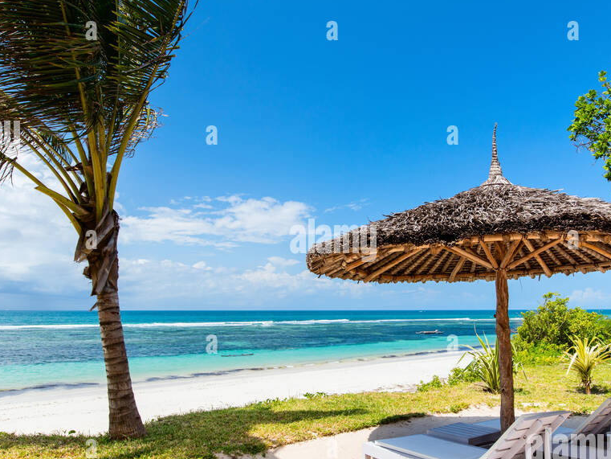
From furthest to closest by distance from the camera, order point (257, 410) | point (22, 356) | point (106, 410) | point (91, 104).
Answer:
point (22, 356) → point (106, 410) → point (257, 410) → point (91, 104)

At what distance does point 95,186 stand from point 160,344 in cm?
3086

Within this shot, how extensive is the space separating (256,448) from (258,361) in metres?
18.3

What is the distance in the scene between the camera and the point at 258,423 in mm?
7027

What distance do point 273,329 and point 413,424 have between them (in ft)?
163

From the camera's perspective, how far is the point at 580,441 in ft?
14.4

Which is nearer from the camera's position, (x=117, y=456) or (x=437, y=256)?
(x=117, y=456)

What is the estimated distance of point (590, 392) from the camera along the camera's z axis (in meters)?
9.30

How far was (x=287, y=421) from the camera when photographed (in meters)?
7.06

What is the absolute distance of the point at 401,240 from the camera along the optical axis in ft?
15.4

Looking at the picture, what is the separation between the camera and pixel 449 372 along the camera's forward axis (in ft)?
52.7

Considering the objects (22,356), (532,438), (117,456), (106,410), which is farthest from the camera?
(22,356)

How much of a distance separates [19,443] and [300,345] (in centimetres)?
2940

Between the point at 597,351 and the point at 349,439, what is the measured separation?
7.34m

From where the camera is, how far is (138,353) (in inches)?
1141

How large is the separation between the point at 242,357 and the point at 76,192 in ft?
70.2

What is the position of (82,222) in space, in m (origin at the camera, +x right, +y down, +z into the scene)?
(-2.92, -0.06, 6.31)

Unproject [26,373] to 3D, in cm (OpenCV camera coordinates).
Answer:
(-1156, 609, 1943)

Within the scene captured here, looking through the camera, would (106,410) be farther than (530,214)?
Yes

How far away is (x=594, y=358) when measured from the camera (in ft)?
30.7

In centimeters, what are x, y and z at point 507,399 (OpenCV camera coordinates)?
(233, 197, 500)

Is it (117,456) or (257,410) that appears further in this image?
(257,410)

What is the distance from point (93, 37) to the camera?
5.78m
